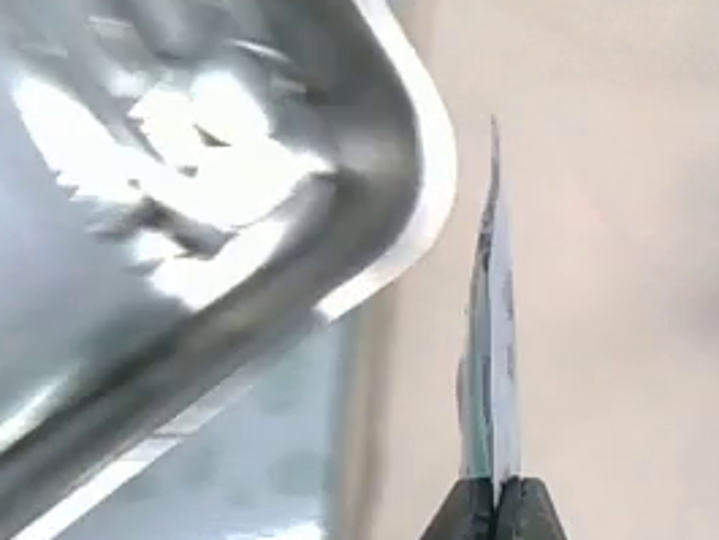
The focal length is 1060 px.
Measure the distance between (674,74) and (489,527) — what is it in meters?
0.265

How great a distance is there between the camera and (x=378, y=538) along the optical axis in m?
0.289

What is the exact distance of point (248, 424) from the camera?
0.917 ft

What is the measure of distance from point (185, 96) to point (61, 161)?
3.4 cm

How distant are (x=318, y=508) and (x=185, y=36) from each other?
0.125m

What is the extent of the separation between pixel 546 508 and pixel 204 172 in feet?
0.544

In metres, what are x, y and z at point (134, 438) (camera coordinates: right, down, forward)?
(-0.051, 0.039, 0.258)

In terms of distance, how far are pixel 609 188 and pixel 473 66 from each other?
0.205ft

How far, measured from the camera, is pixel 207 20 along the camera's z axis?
27.3 cm

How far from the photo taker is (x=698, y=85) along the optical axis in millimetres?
356

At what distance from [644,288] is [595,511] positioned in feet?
0.246

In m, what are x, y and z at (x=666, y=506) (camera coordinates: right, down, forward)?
(0.104, 0.081, 0.347)

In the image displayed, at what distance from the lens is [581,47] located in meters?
0.329

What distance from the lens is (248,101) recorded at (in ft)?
0.912

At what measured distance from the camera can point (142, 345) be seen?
0.870 feet

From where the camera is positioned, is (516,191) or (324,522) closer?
(324,522)

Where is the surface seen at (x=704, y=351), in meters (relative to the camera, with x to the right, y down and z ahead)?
(0.120, 0.028, 0.357)

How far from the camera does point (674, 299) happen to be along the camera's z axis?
34.9cm

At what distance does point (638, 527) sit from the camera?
34.0 centimetres
